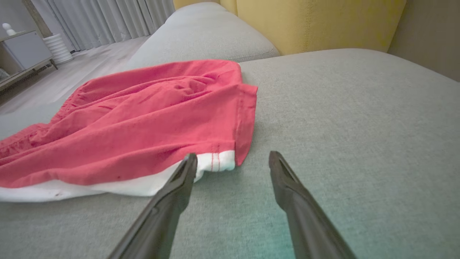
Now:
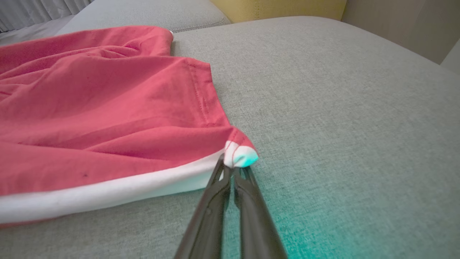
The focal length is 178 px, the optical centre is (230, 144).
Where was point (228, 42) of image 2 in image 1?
[287, 75]
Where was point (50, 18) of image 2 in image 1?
[114, 41]
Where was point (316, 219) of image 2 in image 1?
[377, 223]
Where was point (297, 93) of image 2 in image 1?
[355, 123]
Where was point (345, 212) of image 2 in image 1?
[402, 221]
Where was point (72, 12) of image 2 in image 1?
[132, 36]
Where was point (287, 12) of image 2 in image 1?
[334, 43]
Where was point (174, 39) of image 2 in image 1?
[241, 71]
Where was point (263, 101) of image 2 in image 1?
[326, 127]
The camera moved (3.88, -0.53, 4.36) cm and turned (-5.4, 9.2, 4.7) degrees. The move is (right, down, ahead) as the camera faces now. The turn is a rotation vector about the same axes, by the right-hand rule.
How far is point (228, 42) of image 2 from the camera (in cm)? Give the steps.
In image 1: (287, 75)
Lens distortion: small
Without the rotation = (287, 75) rotated by (5.4, -9.2, -4.7) degrees = (252, 54)
Parallax in x = 252 - 228 = 24 px
Pixels from centre = 252 - 230 = 22 px
Depth = (focal length · move right - pixels from centre · move ahead) / parallax = (178 · 3.88 - 22 · 4.36) / 24 = (690.64 - 95.92) / 24 = 594.72 / 24 = 24.8 cm
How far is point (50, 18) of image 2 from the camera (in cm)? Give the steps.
In image 1: (114, 41)
Lens distortion: too large to triangulate
Depth ≈ 246.5 cm
